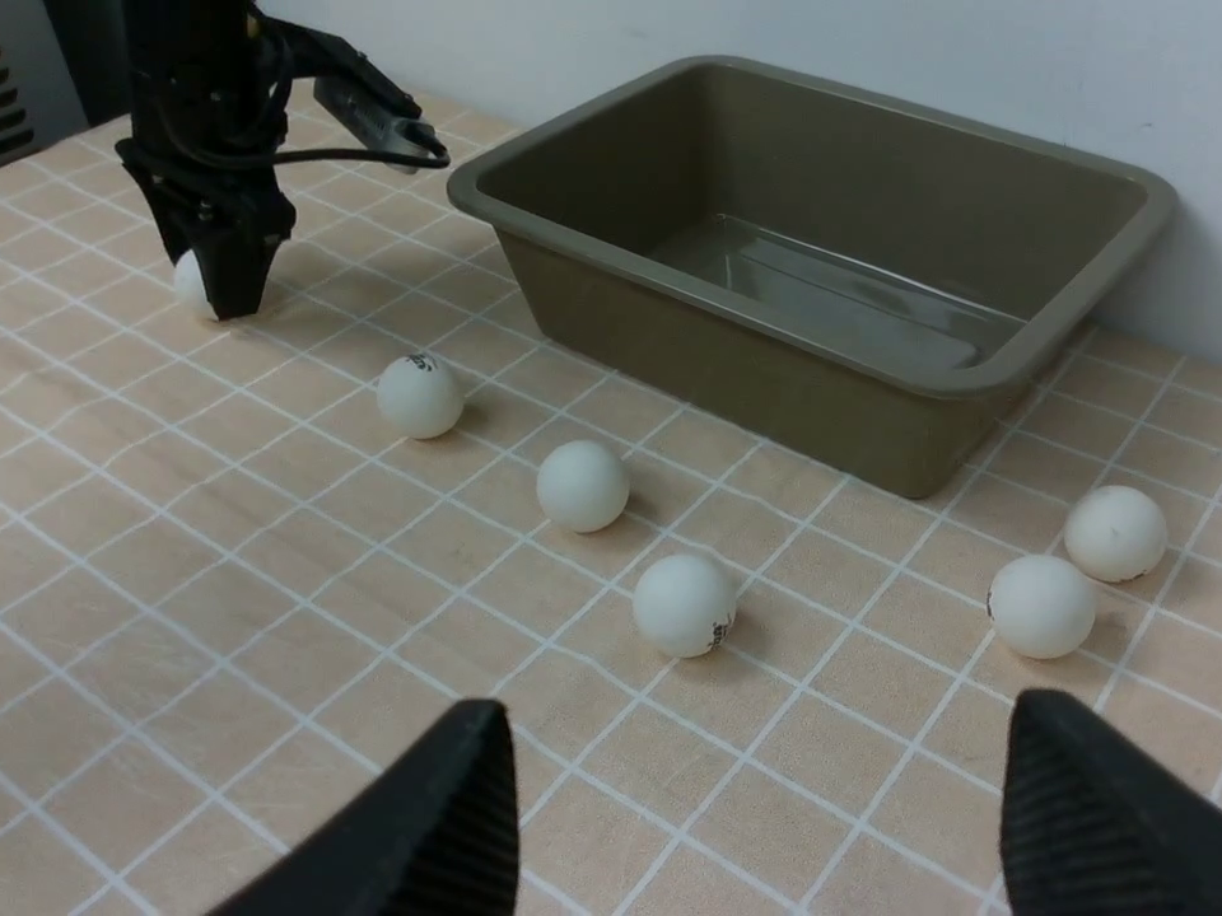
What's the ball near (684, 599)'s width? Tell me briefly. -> Around 4 cm across.
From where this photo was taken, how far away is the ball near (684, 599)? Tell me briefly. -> Looks like 43 cm.
